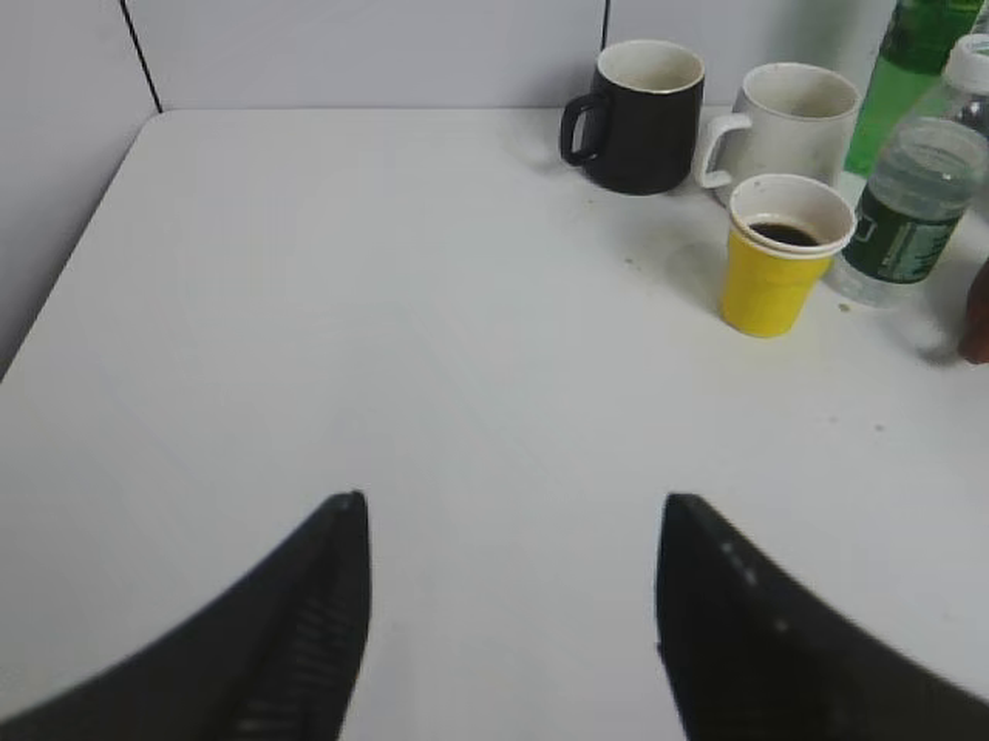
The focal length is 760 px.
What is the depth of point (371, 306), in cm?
51.0
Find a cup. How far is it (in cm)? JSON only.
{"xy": [782, 253], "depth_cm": 44.0}
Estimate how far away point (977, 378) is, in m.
0.476
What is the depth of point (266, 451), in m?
0.428
